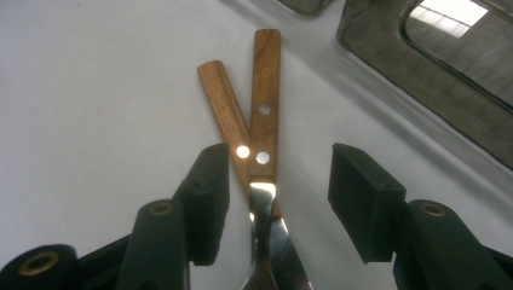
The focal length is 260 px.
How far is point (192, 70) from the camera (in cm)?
16.7
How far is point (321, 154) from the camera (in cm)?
14.3
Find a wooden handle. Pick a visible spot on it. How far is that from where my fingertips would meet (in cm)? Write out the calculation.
Where the fingertips would meet: pixel (276, 160), depth ≈ 11.2 cm
Wooden handle: pixel (267, 39), depth ≈ 16.2 cm
Forward = object depth − fingertip depth = 16.2 − 11.2 = 5.0 cm
Right of the fingertips ≈ -0.2 cm
Down from the fingertips ≈ -7.2 cm
Total distance = √(forward² + right² + down²) = √(5.0² + (-0.2)² + (-7.2)²) = 8.8 cm
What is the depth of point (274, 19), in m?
0.176
